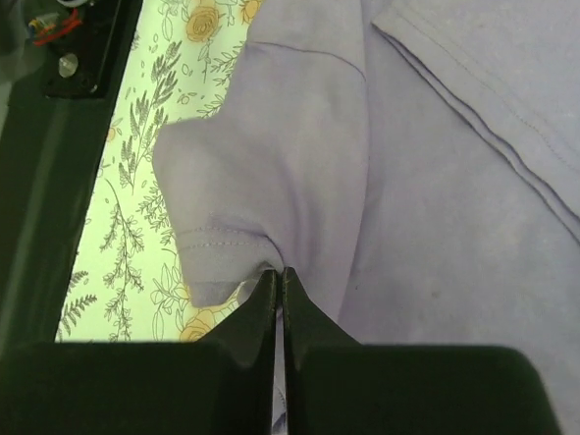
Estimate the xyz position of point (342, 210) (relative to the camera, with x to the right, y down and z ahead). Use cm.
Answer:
(2.6, -0.3, 18.8)

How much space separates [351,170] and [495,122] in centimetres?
7.1

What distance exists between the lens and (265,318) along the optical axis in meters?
0.09

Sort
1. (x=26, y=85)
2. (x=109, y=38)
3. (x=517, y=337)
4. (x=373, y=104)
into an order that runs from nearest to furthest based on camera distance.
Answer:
1. (x=517, y=337)
2. (x=373, y=104)
3. (x=109, y=38)
4. (x=26, y=85)

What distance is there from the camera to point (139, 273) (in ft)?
0.82

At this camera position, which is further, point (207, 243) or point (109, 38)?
point (109, 38)

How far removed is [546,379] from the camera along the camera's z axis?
0.525ft

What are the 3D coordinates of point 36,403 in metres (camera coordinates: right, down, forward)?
(-0.020, 0.015, 0.030)

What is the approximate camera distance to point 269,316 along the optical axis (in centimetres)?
9.7

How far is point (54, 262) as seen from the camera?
11.00 inches

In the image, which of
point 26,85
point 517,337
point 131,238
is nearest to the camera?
point 517,337

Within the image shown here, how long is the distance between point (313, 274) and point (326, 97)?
3.69 inches

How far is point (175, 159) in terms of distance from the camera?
0.543 feet

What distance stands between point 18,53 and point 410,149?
0.36 m

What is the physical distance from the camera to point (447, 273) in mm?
182

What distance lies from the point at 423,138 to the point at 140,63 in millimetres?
212

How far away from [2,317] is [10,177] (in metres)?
0.12

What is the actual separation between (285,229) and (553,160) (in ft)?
0.41

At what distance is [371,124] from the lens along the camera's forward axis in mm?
211

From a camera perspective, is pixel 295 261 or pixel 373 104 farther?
pixel 373 104

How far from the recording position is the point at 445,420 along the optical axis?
2.9 centimetres

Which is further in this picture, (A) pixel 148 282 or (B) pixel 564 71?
(A) pixel 148 282

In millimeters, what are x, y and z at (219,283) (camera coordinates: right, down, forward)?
(-25, 24, 138)
